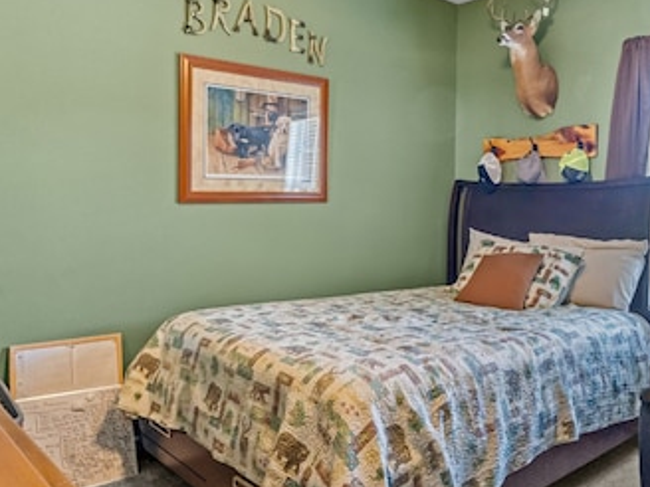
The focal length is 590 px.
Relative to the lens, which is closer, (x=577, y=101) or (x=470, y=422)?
(x=470, y=422)

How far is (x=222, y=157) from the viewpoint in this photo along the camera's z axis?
3.41 m

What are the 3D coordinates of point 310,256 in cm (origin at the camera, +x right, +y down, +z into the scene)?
(-7, 8, 378)

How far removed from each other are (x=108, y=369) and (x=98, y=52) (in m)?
1.53

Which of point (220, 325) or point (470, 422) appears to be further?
point (220, 325)

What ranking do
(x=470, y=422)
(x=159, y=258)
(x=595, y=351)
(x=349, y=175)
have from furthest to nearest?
(x=349, y=175)
(x=159, y=258)
(x=595, y=351)
(x=470, y=422)

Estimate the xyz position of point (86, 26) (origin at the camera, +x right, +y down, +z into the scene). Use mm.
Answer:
(-1104, -1035, 2991)

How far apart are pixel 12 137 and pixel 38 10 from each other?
59 cm

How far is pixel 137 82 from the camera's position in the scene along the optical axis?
3.13 meters

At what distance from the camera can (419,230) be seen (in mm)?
4297

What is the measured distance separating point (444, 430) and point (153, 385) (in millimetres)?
1486

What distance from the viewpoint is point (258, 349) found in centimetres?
232

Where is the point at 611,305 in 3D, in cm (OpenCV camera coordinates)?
(156, 34, 300)

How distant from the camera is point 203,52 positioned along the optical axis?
330cm

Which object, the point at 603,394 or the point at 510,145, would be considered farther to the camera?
the point at 510,145

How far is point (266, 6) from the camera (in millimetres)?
3491

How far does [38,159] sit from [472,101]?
2.90 metres

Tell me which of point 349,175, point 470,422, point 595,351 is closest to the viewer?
point 470,422

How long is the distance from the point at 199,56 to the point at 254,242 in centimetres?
107

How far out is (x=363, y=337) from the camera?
2.45 metres

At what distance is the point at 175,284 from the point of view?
130 inches

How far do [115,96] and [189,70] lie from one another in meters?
0.39

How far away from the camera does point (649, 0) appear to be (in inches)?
127
